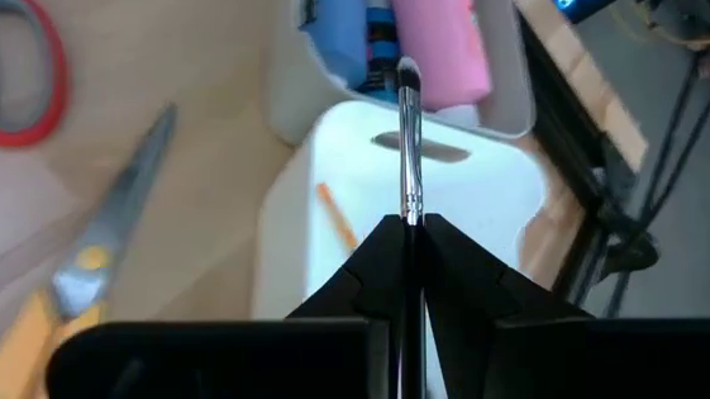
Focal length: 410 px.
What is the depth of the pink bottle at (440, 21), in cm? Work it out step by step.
Physical size ≈ 4.7 cm
Endpoints: (397, 30), (475, 14)
Size in pixels = sqrt((475 - 397)^2 + (30 - 14)^2) = 80 px
Distance from the camera = focal length * physical size / size in pixels = 410 * 4.7 / 80 = 24.1 cm
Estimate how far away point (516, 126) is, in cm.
23.3
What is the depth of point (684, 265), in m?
2.274
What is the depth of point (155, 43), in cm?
21.2
